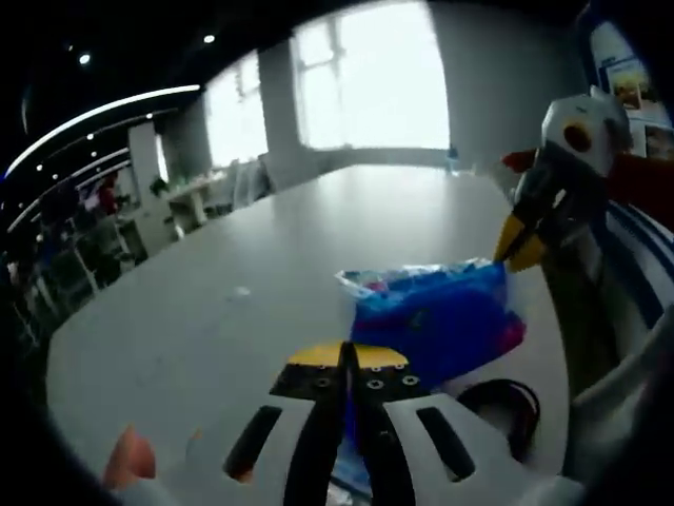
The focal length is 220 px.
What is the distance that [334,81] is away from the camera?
199.1 cm

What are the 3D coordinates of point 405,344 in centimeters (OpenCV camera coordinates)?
(3.3, 5.4, 11.3)

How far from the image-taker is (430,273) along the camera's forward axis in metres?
0.150

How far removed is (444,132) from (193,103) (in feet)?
15.215

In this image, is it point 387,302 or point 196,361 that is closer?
point 387,302

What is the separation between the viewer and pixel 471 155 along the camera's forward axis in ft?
5.557

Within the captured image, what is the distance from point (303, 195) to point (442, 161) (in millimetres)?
1504

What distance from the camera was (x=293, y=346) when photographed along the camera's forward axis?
0.972 feet

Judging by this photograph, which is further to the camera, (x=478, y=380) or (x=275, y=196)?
(x=275, y=196)

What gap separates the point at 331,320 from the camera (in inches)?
13.34

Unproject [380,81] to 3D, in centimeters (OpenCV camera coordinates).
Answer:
(34.6, -166.2, 178.7)

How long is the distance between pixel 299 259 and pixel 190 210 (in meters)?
3.710

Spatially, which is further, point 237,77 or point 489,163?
point 237,77

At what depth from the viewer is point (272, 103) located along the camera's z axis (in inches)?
96.37

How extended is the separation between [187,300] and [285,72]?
2959mm

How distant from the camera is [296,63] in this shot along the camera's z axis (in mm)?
2043

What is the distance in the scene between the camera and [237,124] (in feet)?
9.525

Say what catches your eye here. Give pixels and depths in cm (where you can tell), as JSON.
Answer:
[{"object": "white table", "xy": [264, 253], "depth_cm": 56.1}, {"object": "cable coil", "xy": [504, 406]}, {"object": "blue plastic-wrapped pack", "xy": [437, 316], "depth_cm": 11.7}]
